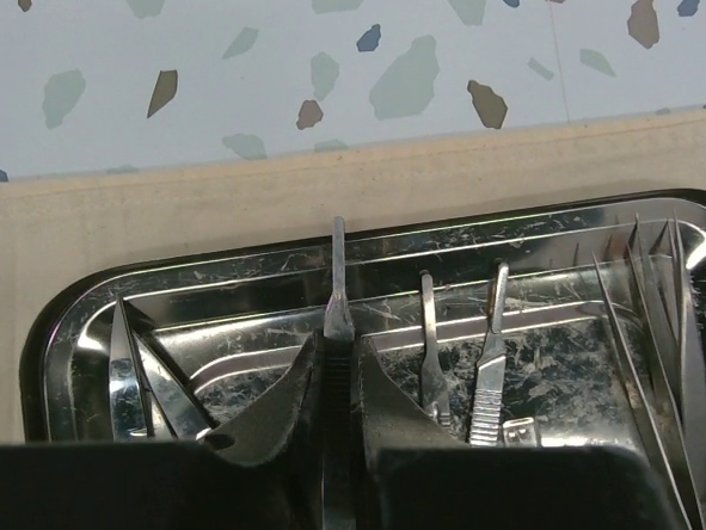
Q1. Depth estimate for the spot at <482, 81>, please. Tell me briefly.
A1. 16.4cm.

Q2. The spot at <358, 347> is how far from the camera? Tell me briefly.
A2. Somewhere near 14.0cm.

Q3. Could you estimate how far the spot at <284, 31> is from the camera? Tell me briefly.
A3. About 16.4cm from the camera.

